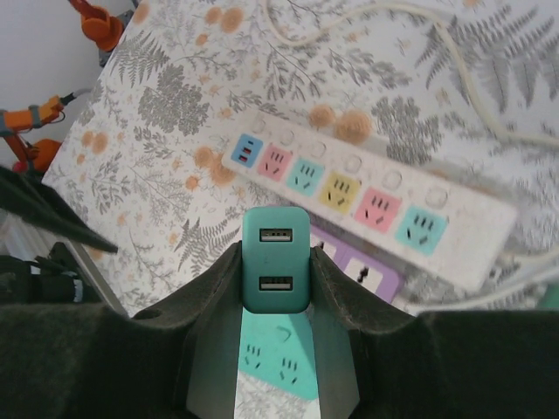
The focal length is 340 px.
Give your best guess for how wide the teal usb plug is. I need it in cm.
2.5 cm.

If I'm looking through this camera, how far away is the purple power strip at pixel (x=381, y=279)?
1. 16.8 cm
2. 30.7 cm
2

Give me a length estimate for the teal usb plug.
1. 2.0 cm
2. 3.9 cm
2

